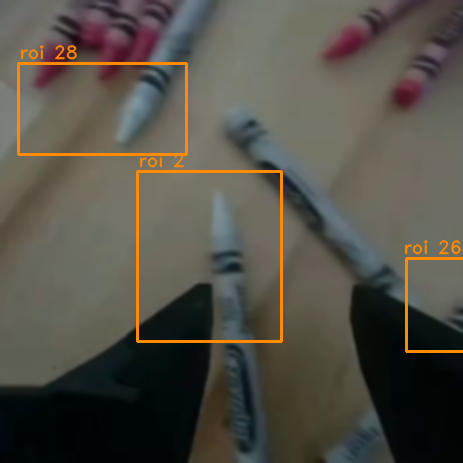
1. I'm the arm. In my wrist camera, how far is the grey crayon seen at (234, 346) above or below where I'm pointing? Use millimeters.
down by 18mm
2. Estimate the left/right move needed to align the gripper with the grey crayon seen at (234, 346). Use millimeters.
left by 14mm
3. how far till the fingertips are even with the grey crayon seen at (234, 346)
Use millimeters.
8mm
